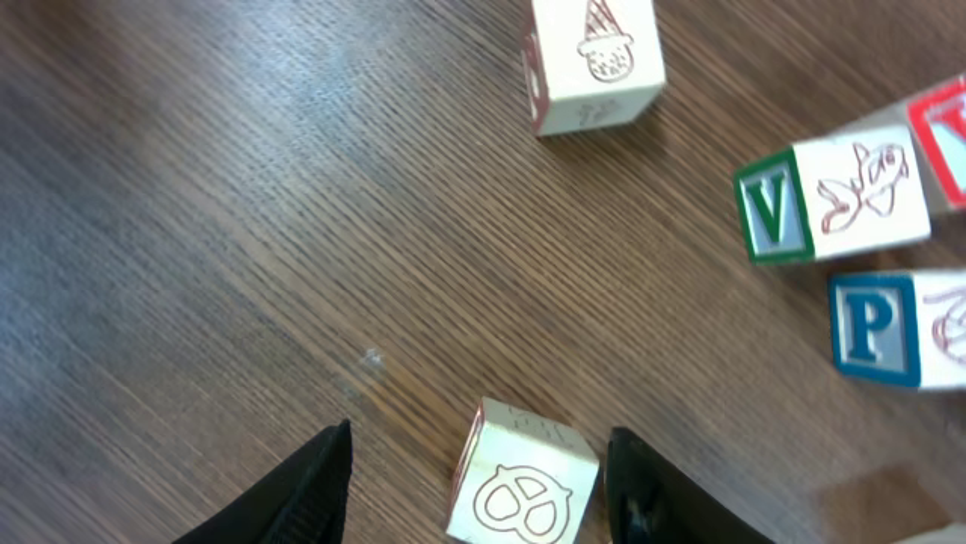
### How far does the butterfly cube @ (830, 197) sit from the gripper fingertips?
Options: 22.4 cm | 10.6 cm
10.6 cm

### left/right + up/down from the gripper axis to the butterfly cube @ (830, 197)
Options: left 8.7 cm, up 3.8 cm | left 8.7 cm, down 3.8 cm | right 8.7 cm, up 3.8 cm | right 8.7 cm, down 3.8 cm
right 8.7 cm, up 3.8 cm

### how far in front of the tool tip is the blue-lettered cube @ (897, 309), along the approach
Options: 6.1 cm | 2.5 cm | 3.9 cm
3.9 cm

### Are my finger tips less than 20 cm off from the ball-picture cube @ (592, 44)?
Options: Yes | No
Yes

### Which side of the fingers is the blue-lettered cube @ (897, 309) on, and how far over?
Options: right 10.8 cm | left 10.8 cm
right 10.8 cm

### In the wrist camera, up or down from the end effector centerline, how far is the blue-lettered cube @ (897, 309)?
up 1.0 cm

